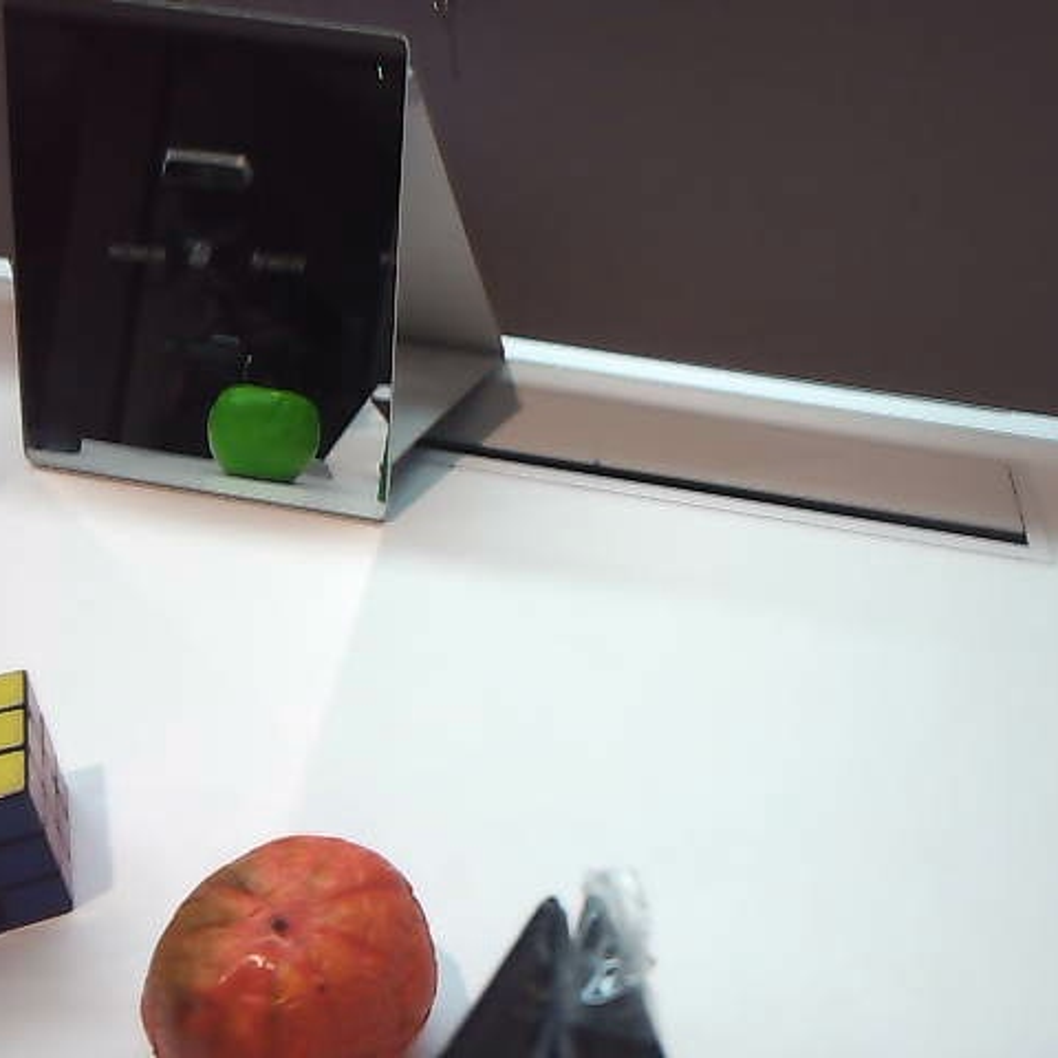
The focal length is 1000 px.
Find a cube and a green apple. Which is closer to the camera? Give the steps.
Cube: at (9, 792), depth: about 29.1 cm
Green apple: at (265, 430), depth: about 50.8 cm
Depths: 29.1 < 50.8
Closer to the camera: cube
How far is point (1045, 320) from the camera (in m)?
0.633
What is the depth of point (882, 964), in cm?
34.0
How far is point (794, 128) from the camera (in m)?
0.587
